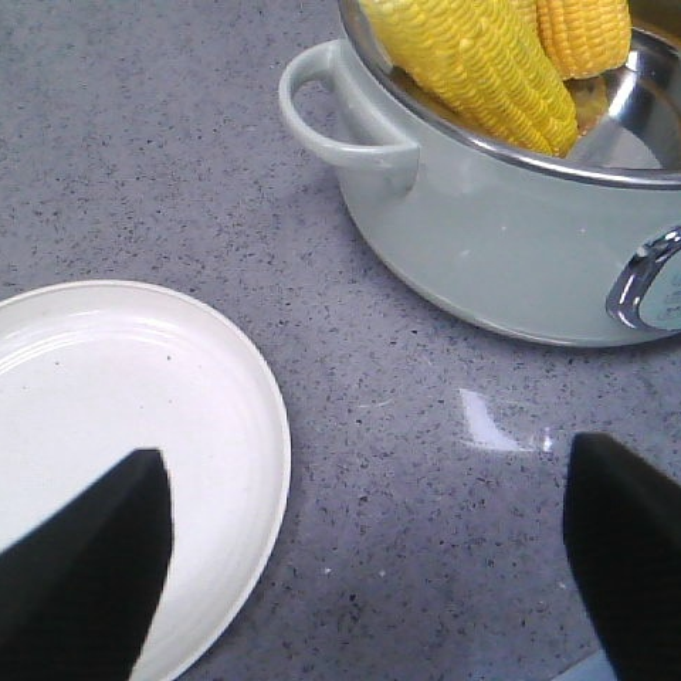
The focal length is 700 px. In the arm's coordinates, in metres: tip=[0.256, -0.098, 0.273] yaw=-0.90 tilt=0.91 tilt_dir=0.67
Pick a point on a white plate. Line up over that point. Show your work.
White plate: at (65, 376)
Where the gripper would land: (360, 632)
Gap right in the picture: about -0.141 m
Gap up in the picture: about 0.112 m
Picture right, in the arm's axes = (cos(yaw), sin(yaw)) = (cos(-0.90), sin(-0.90)) = (0.622, -0.783)
Picture up, in the arm's axes = (-sin(yaw), cos(yaw)) = (0.783, 0.622)
Move = gap right * picture right + gap up * picture up = -0.141 * (0.622, -0.783) + 0.112 * (0.783, 0.622) = (0.000, 0.180) m
New position = tip + move = (0.256, -0.098) + (0.000, 0.180) = (0.256, 0.082) m
Length of the move = sqrt(0.000^2 + 0.180^2) = 0.180 m
Lined up before the move (within 0.02 m)? 0.180 >= 0.02, so no
